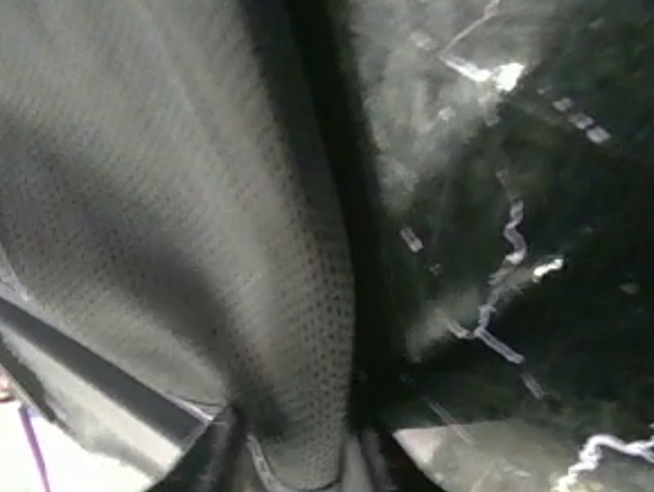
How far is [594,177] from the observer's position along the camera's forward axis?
0.074 meters

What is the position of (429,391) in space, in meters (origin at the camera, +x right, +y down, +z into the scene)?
(0.014, 0.021, 0.124)

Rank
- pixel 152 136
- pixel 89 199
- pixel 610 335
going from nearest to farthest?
pixel 610 335, pixel 152 136, pixel 89 199

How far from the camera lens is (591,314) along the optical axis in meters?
0.087

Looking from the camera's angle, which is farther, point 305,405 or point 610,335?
point 305,405

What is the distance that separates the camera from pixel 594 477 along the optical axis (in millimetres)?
109

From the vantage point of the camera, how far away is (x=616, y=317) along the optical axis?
3.32 inches

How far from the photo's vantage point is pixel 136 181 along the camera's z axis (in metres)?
0.123

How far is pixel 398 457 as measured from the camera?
0.116 m

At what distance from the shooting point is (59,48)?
115 mm

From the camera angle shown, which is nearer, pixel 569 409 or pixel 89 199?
pixel 569 409

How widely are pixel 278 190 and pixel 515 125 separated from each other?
0.102 feet

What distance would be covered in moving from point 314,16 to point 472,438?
0.068 m

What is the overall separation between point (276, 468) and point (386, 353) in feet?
0.115

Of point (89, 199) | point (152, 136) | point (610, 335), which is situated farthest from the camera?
point (89, 199)

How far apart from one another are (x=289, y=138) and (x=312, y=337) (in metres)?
0.030

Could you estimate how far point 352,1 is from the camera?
7.8cm

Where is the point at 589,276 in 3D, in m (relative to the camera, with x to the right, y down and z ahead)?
(0.024, 0.003, 0.083)

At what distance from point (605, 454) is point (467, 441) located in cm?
2.7

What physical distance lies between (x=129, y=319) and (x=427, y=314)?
0.062 meters

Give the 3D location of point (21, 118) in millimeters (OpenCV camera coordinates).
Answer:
(-47, -20, 137)

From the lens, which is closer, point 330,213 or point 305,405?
point 330,213

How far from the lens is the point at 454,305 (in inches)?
4.07
